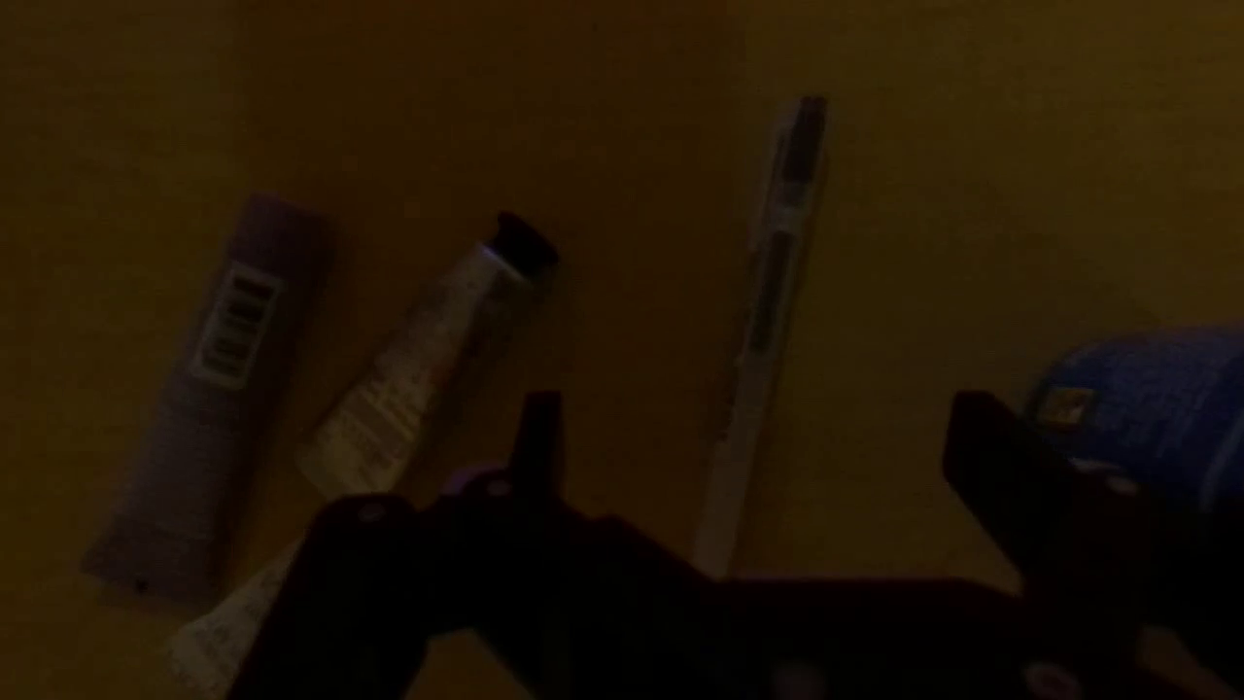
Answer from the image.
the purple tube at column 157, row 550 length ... 9.5 centimetres
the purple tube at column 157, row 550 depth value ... 16.1 centimetres
